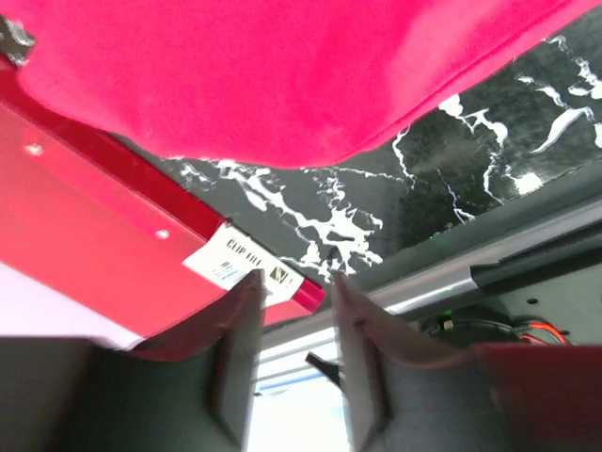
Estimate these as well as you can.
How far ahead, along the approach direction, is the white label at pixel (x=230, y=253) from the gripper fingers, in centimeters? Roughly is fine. 6 cm
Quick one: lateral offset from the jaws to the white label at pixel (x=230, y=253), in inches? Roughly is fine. 2 in to the left
